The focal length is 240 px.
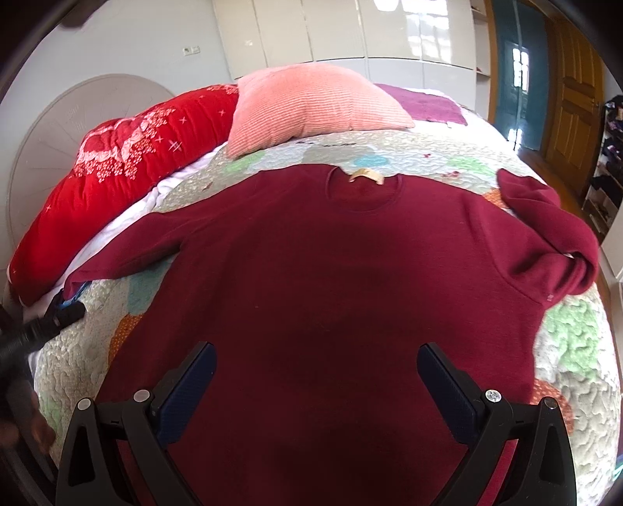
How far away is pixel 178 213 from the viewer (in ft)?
1.033

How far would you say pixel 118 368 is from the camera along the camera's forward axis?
160 millimetres

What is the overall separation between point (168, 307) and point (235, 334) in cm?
8.3

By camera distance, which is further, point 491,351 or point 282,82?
point 282,82

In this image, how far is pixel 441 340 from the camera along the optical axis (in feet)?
0.477

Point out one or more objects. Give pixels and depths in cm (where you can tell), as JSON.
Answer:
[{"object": "pink ribbed square cushion", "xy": [312, 109], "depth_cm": 40.0}, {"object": "dark maroon long-sleeved knit sweater", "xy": [335, 280], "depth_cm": 19.5}, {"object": "pale quilted patchwork bedspread", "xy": [572, 343]}]

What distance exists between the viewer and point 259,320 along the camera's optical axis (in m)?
0.182

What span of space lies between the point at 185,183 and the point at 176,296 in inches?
13.45

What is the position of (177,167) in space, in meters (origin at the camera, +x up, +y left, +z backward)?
(0.285, 0.354, -0.510)

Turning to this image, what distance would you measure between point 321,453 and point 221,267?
0.177m

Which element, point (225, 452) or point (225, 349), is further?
point (225, 349)

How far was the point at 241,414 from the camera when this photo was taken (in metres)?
0.134

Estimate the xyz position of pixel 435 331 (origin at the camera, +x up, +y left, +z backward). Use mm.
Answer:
(-39, -86, -151)

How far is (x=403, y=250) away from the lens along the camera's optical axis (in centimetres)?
20.7

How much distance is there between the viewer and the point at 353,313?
174 mm

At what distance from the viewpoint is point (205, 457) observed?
0.113m

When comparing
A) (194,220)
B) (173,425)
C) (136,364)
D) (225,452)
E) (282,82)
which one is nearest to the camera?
(173,425)

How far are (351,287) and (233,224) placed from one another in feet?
0.513
